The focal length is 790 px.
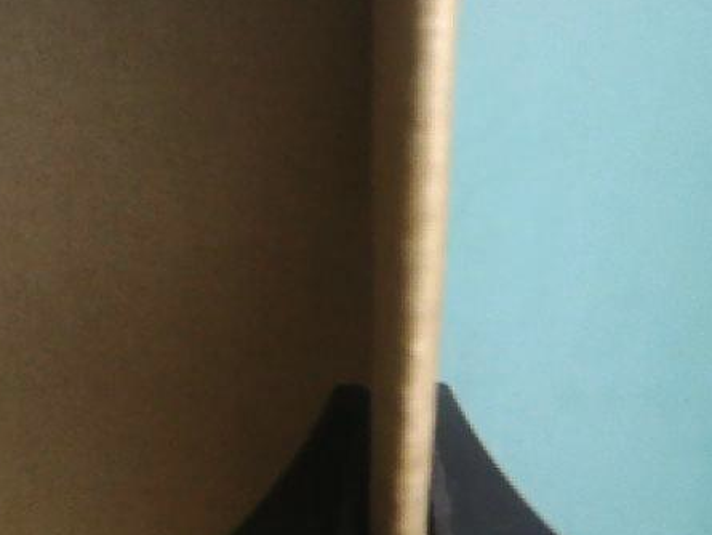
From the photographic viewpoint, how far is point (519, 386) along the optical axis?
0.36 meters

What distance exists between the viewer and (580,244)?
1.223ft

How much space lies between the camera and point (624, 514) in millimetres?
374

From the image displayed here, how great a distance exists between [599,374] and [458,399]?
75mm

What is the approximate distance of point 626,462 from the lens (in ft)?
1.23

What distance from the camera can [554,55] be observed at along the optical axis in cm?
37.4

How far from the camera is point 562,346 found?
0.37 m

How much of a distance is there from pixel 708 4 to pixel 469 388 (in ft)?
0.79

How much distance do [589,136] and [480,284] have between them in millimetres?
94

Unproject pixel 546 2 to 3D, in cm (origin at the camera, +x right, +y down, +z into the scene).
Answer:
(9.2, -12.7, 37.4)

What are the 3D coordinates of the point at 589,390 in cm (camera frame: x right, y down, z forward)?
(11.0, 5.7, 37.1)

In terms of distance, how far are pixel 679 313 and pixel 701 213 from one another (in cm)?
5.3

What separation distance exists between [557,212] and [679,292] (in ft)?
0.26

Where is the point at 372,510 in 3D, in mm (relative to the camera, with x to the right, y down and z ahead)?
(2, 25, 84)

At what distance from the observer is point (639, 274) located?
384 millimetres

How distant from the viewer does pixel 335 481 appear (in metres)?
0.09

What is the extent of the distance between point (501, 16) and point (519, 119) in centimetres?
4.9

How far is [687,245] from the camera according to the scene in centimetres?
39.4
